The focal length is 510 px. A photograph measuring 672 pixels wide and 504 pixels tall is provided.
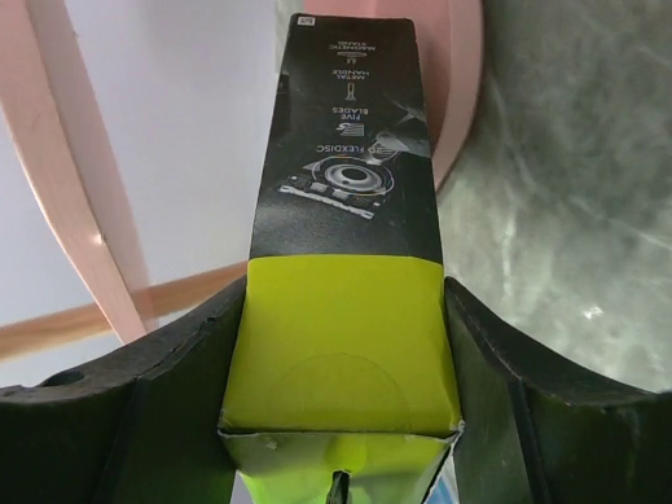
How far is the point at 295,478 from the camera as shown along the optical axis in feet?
0.40

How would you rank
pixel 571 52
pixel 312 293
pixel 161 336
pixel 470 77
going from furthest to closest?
1. pixel 470 77
2. pixel 571 52
3. pixel 312 293
4. pixel 161 336

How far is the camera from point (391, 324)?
4.62 inches

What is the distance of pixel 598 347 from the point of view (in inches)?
8.45

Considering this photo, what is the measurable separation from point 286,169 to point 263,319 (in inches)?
1.96

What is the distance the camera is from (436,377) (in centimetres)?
11.1

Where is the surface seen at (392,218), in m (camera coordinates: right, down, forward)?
(0.015, -0.009, 0.137)

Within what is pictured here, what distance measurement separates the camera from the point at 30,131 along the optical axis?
16.4 cm

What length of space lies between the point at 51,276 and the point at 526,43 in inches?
25.69

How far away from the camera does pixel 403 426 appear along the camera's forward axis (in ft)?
0.34

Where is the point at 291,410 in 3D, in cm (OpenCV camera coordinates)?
(-0.9, 3.2, 10.6)

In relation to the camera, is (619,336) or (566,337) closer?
(619,336)

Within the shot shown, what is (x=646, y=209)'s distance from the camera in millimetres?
175

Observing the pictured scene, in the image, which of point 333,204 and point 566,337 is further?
point 566,337

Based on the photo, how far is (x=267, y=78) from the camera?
60.1 centimetres

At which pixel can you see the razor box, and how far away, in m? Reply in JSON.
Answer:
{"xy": [346, 215], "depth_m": 0.138}

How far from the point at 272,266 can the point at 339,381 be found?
34mm

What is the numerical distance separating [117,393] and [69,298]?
72.1cm
